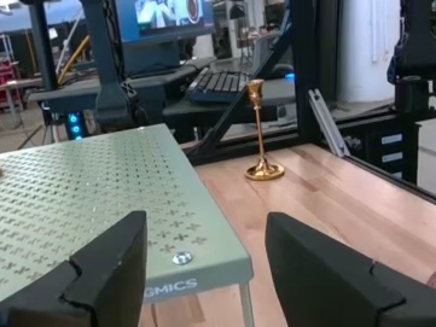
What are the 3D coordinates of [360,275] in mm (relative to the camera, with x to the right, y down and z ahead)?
(25, 20, 72)

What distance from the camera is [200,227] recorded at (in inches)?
8.59

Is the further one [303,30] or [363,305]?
[303,30]

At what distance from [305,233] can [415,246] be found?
1.496ft

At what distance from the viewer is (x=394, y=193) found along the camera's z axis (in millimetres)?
613

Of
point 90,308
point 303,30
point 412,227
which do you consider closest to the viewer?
point 90,308

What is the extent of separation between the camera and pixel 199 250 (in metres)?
0.195

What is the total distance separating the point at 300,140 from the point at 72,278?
2.696 ft

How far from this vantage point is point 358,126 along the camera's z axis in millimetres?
855

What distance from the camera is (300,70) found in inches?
31.58

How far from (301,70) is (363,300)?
0.777m

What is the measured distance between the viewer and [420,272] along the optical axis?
44.4cm

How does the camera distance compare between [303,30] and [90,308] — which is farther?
[303,30]

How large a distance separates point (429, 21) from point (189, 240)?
81.0cm

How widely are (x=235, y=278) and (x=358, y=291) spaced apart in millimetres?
125

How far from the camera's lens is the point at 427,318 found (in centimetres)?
5.4

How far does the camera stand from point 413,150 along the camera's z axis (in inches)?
36.28

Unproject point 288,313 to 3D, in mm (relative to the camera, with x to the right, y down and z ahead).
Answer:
(16, 35, 94)

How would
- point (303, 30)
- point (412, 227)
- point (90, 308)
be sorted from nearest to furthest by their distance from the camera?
1. point (90, 308)
2. point (412, 227)
3. point (303, 30)

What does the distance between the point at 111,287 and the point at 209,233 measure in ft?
0.476

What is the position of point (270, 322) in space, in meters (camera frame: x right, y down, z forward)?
(0.049, 0.151, 0.378)

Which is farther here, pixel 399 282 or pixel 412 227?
pixel 412 227

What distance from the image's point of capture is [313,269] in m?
0.082
